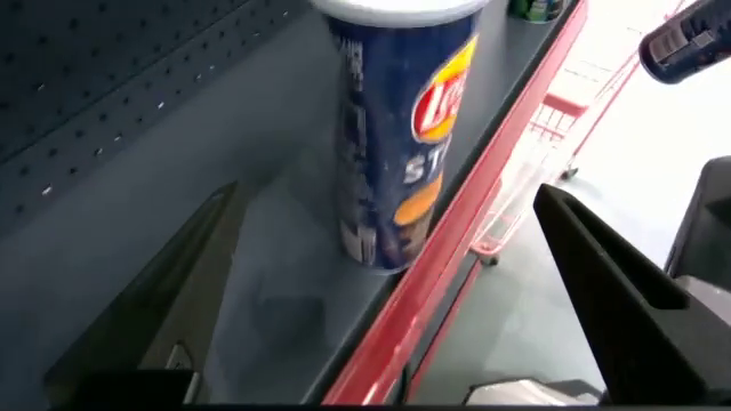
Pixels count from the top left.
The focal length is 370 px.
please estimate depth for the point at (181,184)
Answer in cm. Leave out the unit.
34.2
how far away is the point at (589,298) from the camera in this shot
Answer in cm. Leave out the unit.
10.2
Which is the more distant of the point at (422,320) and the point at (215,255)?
point at (422,320)
